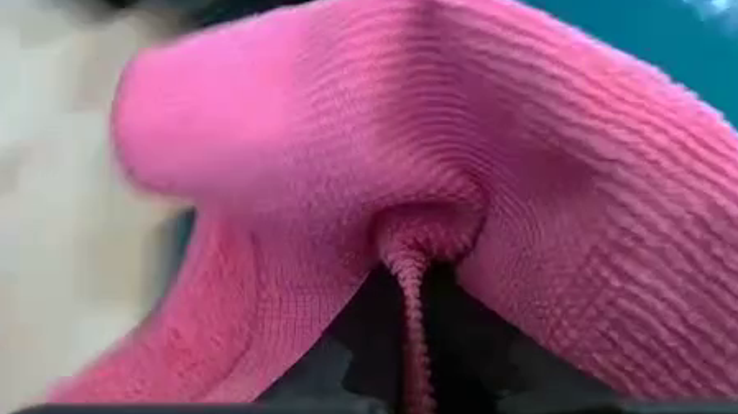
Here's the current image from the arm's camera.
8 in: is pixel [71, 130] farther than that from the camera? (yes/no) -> Yes.
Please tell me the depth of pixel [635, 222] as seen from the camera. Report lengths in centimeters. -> Depth: 7.4 cm.
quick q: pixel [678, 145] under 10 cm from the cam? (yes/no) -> Yes.
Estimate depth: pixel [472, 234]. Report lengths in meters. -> 0.092 m.
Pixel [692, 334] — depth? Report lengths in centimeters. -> The camera is 7.3 cm from pixel [692, 334].
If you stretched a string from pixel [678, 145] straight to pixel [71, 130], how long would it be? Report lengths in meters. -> I get 0.440 m.
